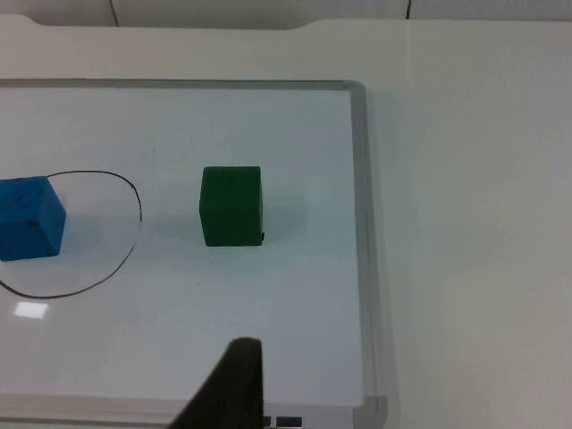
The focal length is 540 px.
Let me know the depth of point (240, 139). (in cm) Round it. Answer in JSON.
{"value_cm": 56}
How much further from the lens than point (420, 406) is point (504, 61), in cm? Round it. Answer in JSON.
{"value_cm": 25}
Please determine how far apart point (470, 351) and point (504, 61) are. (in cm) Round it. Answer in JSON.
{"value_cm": 38}
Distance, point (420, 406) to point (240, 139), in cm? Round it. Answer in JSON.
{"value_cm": 31}
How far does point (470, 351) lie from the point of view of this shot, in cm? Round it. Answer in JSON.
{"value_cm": 40}
